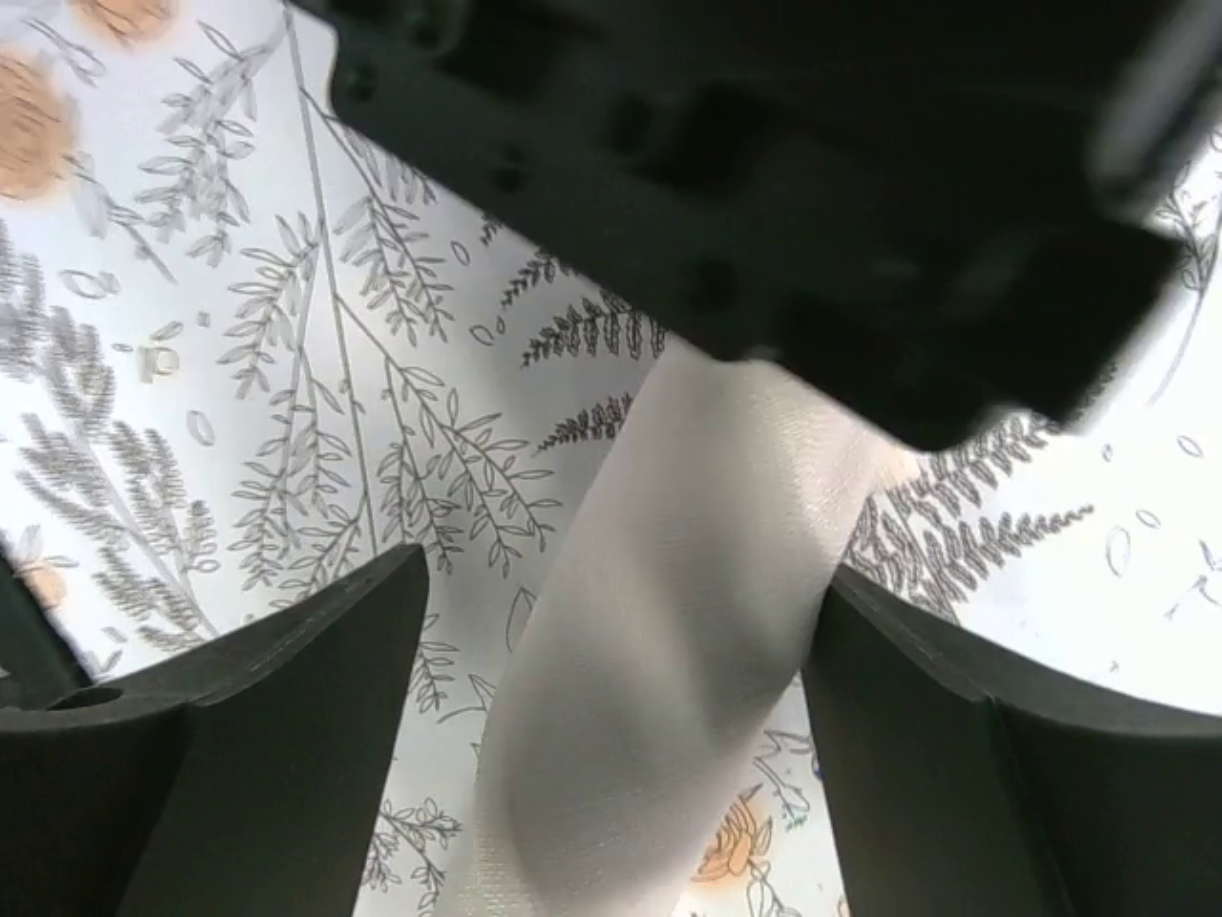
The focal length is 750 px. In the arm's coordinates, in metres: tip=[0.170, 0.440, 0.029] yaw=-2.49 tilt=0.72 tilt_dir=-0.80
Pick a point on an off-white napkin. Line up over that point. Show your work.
Off-white napkin: at (659, 650)
Spot straight below the gripper: (604, 563)
Gap right in the picture: about 0.012 m
Gap up in the picture: about -0.007 m
Picture right, in the arm's axes = (cos(yaw), sin(yaw)) = (cos(-2.49), sin(-2.49)) = (-0.795, -0.606)
Picture up, in the arm's axes = (-sin(yaw), cos(yaw)) = (0.606, -0.795)
Move = gap right * picture right + gap up * picture up = 0.012 * (-0.795, -0.606) + (-0.007) * (0.606, -0.795) = (-0.014, -0.002) m
Goal = tip + move = (0.170, 0.440) + (-0.014, -0.002) = (0.156, 0.438) m
Distance to move = sqrt((-0.014)^2 + (-0.002)^2) = 0.014 m
Already lined up (within 0.02 m)? 0.014 < 0.02, so yes
